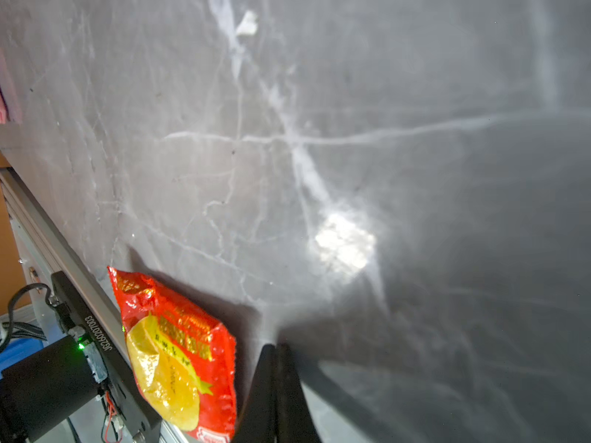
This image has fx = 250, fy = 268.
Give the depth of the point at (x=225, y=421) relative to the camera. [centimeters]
About 11.5cm.
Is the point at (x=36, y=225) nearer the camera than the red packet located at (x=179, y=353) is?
No.
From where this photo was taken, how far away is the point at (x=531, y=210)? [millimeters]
About 51mm.
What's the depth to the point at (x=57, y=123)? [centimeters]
About 16.4cm.
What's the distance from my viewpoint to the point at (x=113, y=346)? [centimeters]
About 22.3cm.
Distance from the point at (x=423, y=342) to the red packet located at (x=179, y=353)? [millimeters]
About 104mm.
